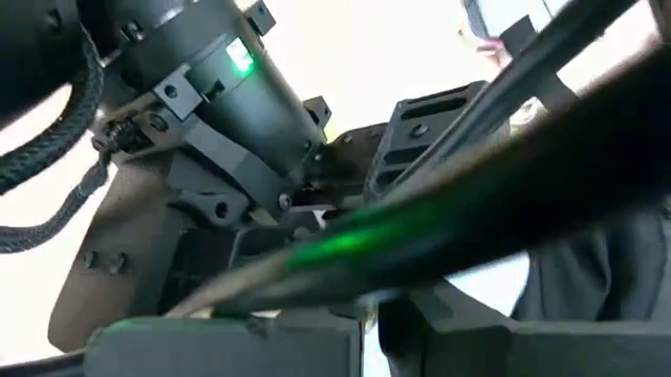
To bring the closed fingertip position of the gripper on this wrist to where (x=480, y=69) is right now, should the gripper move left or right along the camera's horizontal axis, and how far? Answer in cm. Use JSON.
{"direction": "right", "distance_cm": 12.2}

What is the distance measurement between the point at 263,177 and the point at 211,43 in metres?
0.05

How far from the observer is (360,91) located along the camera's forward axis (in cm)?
28.2

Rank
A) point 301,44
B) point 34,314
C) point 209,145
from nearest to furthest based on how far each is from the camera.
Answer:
point 209,145 < point 34,314 < point 301,44

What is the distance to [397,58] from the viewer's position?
11.70 inches

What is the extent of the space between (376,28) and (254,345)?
0.31 metres

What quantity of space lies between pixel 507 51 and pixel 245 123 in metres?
0.30

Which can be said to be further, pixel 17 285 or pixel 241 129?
pixel 17 285

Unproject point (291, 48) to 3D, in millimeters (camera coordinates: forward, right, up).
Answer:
(280, -36, 117)

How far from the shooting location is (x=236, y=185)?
0.381 ft

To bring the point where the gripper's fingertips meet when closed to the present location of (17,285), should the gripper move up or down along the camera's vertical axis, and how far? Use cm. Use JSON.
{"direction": "down", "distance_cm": 3.8}

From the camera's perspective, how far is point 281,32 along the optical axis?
0.28 meters

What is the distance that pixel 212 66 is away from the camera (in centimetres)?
10.7

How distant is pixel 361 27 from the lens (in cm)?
29.8

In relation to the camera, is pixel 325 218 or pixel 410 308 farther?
pixel 325 218

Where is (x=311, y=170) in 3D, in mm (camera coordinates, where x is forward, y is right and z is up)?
(134, -9, 8)

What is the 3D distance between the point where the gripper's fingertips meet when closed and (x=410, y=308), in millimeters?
42

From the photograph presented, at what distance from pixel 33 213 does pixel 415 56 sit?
306mm

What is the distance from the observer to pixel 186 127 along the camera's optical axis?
4.12 inches

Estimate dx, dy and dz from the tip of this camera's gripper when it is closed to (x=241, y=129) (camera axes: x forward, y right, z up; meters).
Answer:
(0.007, -0.043, 0.039)

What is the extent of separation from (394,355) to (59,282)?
22.3cm

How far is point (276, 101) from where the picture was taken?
0.12 m

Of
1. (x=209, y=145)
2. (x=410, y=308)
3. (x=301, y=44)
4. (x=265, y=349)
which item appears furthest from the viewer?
(x=301, y=44)

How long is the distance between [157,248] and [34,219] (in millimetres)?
173

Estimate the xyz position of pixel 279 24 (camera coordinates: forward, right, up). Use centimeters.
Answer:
(28.3, -4.7, 13.8)

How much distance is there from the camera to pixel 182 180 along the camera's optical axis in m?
0.11

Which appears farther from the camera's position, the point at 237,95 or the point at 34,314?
the point at 34,314
